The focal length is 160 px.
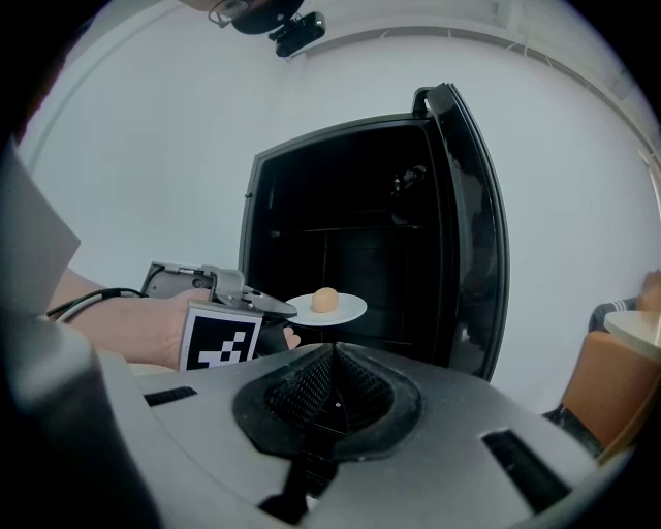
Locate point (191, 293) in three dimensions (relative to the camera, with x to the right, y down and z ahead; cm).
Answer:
(-13.0, 2.6, 11.2)

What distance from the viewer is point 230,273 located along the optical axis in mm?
140

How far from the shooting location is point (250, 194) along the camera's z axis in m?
0.30

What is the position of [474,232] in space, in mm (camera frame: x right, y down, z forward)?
(155, -36, 135)

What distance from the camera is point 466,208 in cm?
13.8

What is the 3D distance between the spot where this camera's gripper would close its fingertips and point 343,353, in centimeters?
2.0

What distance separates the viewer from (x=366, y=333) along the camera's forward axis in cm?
49.6

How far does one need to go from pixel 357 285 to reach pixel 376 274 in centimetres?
7.4

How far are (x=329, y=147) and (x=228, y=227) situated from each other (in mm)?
656

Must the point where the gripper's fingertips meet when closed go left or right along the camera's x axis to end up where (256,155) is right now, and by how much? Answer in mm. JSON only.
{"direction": "left", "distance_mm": 177}

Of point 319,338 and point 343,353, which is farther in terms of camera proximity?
point 319,338

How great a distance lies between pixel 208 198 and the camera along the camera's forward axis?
54.9 cm

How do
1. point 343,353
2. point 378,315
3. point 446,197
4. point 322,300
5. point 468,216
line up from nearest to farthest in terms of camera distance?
point 343,353
point 468,216
point 446,197
point 322,300
point 378,315

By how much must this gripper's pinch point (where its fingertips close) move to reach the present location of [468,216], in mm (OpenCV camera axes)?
(157, -108, 31)

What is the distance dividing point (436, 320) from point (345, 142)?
31.5 cm

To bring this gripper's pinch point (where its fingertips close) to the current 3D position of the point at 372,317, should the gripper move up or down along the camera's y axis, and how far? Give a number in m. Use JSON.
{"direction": "down", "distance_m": 0.120}

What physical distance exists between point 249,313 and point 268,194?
11.96 inches

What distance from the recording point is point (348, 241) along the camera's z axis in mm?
544

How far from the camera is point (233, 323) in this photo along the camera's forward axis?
0.09 metres

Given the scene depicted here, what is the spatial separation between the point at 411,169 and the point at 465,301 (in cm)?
21.4

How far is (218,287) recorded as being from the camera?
124 millimetres

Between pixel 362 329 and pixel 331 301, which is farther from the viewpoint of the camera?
pixel 362 329

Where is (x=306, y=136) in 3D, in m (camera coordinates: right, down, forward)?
(-0.053, -0.252, 0.251)

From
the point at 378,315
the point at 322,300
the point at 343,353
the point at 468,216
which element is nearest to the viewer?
the point at 343,353

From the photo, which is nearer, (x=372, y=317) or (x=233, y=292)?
(x=233, y=292)

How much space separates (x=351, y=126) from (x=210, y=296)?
12.63 inches

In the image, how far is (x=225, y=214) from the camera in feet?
2.11
